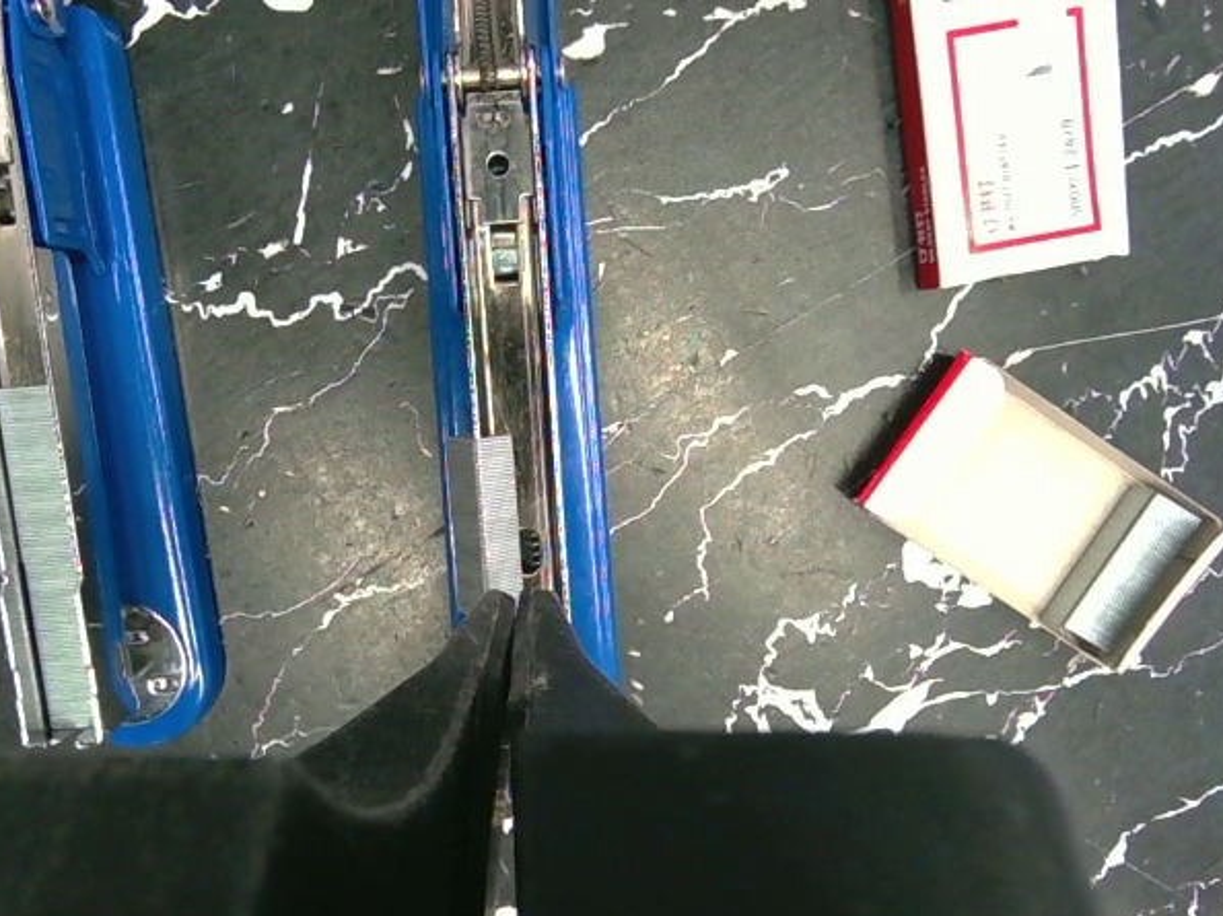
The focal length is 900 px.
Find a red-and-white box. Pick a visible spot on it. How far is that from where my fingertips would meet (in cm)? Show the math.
Where the fingertips would meet: at (512, 609), depth ≈ 14.9 cm
Red-and-white box: at (1009, 62), depth ≈ 17.1 cm
Ahead = object depth - fingertip depth = 17.1 - 14.9 = 2.2 cm
Right of the fingertips ≈ 9.5 cm
Down from the fingertips ≈ -10.3 cm
Straight-line distance = √(ahead² + right² + down²) = √(2.2² + 9.5² + (-10.3)²) = 14.2 cm
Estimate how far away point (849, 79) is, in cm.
18.1
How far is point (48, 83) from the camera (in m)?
0.161
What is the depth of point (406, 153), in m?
0.183
